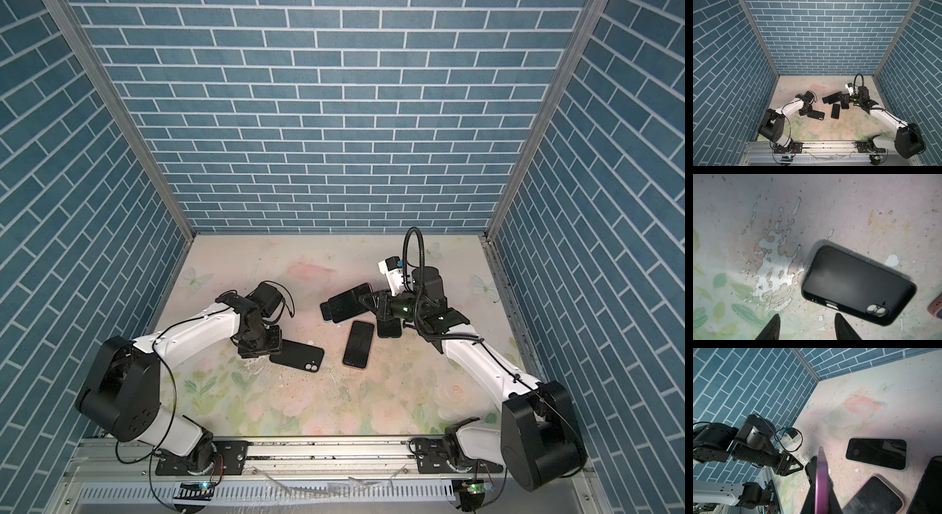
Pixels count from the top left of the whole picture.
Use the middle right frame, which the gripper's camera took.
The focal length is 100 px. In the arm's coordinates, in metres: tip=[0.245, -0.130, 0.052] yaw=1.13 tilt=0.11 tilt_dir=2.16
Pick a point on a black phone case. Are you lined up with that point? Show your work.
Black phone case: at (858, 285)
Spot straight below the gripper: (804, 289)
Error right in the picture: about 0.078 m
Error up in the picture: about 0.003 m
Picture right, in the arm's axes = (cos(yaw), sin(yaw)) = (cos(1.13), sin(1.13)) = (0.427, 0.904)
Picture up, in the arm's axes = (-sin(yaw), cos(yaw)) = (-0.904, 0.427)
Move = error right * picture right + error up * picture up = 0.078 * (0.427, 0.904) + 0.003 * (-0.904, 0.427) = (0.031, 0.072) m
New position = tip + move = (0.245, -0.130) + (0.031, 0.072) = (0.276, -0.058) m
Length of the move = sqrt(0.031^2 + 0.072^2) = 0.078 m
Lined up (within 0.02 m)? 0.078 >= 0.02, so no
